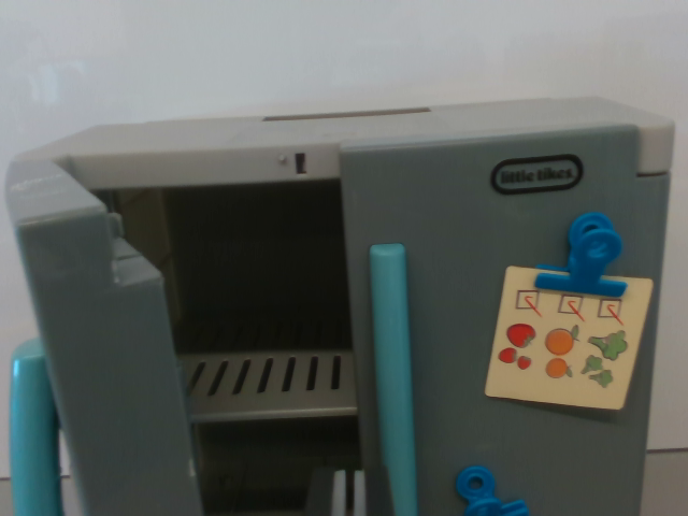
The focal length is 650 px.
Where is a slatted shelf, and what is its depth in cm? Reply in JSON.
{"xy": [270, 382], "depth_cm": 46.3}
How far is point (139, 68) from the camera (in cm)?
53.4
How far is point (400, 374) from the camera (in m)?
0.327
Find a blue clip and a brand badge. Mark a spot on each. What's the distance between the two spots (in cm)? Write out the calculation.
Blue clip: pixel (588, 258), depth ≈ 31.8 cm
Brand badge: pixel (538, 174), depth ≈ 31.6 cm
Gap in the image plane ≈ 4.7 cm
Depth gap = 31.8 - 31.6 = 0.2 cm
Distance = sqrt(gap in the image plane^2 + depth gap^2) = sqrt(4.7^2 + 0.2^2) = 4.7 cm
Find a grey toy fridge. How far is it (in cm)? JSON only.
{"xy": [356, 151], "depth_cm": 31.7}
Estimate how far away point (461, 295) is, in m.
0.332
